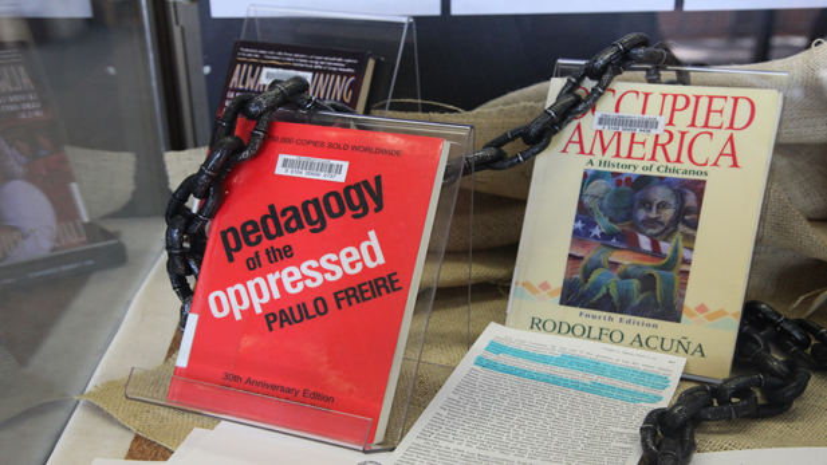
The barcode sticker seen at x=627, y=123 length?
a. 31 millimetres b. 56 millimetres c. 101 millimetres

b

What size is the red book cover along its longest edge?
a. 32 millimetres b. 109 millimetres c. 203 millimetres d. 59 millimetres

c

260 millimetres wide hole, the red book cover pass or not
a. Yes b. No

a

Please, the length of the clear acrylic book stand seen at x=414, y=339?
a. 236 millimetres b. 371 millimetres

a

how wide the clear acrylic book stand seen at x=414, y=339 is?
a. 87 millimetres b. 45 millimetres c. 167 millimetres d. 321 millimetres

c

